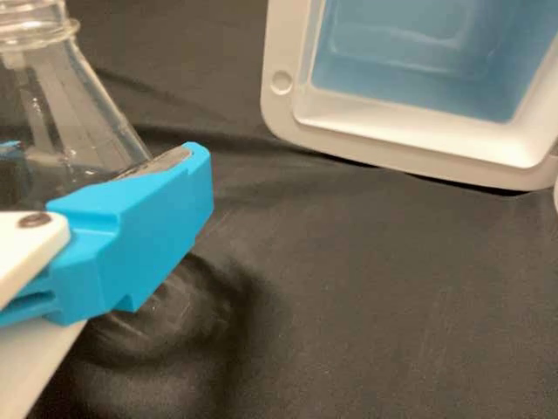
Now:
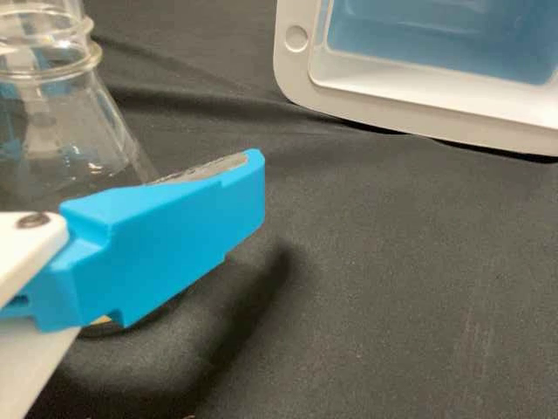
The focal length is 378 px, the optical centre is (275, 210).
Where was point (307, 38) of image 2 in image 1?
[291, 82]
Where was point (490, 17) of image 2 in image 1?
[462, 57]
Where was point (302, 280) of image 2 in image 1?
[280, 303]
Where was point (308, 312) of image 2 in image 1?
[283, 332]
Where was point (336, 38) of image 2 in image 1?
[321, 77]
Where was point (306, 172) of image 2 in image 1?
[288, 203]
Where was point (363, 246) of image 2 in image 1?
[335, 272]
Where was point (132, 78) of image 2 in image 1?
[131, 111]
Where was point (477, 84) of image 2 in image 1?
[446, 122]
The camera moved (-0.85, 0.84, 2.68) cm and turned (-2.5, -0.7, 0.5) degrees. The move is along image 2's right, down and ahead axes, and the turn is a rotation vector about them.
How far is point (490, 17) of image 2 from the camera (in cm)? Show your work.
Same point in image 1: (462, 57)
Lens distortion: small
Without the rotation = (462, 57) rotated by (2.5, 0.7, -0.5) degrees = (470, 35)
Disparity in x = 470 - 490 = -20 px
Pixels from centre = 470 - 275 = 195 px
Depth = (focal length * move right - pixels from centre * move ahead) / disparity = (378 * (-0.85) - 195 * 2.68) / (-20) = (-321.3 - 522.6) / (-20) = -843.9 / (-20) = 42.2 cm
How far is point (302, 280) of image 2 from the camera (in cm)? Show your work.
Same point in image 1: (280, 303)
Lens distortion: small
Without the rotation = (280, 303) rotated by (2.5, 0.7, -0.5) degrees = (285, 286)
Disparity in x = 285 - 302 = -17 px
Pixels from centre = 285 - 275 = 10 px
Depth = (focal length * move right - pixels from centre * move ahead) / disparity = (378 * (-0.85) - 10 * 2.68) / (-17) = (-321.3 - 26.8) / (-17) = -348.1 / (-17) = 20.5 cm
